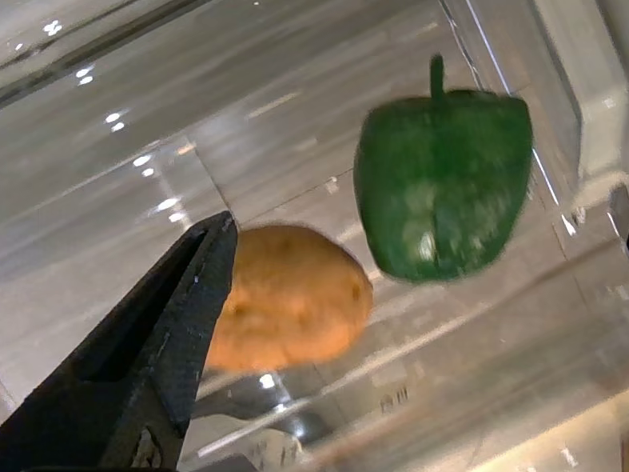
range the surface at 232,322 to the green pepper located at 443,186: 10cm
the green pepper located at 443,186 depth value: 18cm
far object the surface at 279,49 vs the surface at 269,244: the surface at 279,49
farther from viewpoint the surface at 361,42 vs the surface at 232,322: the surface at 361,42
